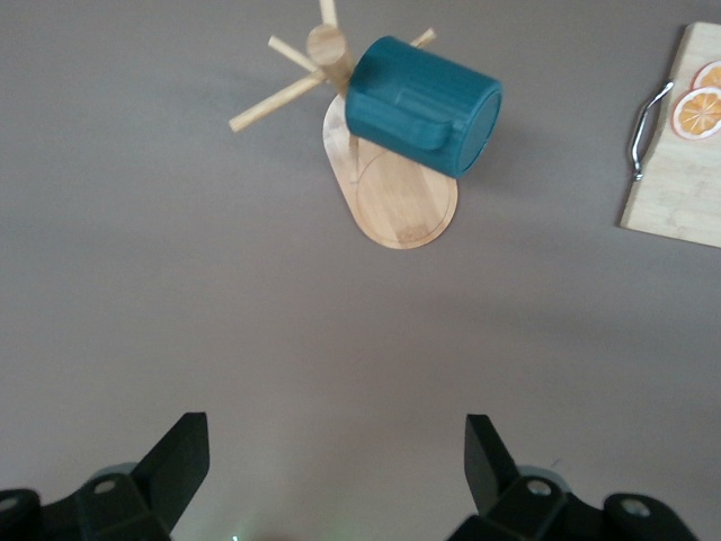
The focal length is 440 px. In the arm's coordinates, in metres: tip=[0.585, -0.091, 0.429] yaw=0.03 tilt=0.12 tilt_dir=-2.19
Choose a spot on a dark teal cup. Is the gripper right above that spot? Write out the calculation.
Dark teal cup: pixel (421, 106)
Going straight down, the gripper lands at: (379, 262)
Offset right in the picture ≈ 0.040 m
Offset up in the picture ≈ 0.149 m
Picture right, in the arm's axes = (cos(yaw), sin(yaw)) = (cos(0.03), sin(0.03)) = (1.000, 0.030)
Picture up, in the arm's axes = (-sin(yaw), cos(yaw)) = (-0.030, 1.000)
Move = offset right * picture right + offset up * picture up = 0.040 * (1.000, 0.030) + 0.149 * (-0.030, 1.000) = (0.036, 0.150) m
New position = tip + move = (0.585, -0.091) + (0.036, 0.150) = (0.621, 0.059) m
Length of the move = sqrt(0.036^2 + 0.150^2) = 0.154 m
Lined up (within 0.02 m)? 0.154 >= 0.02, so no
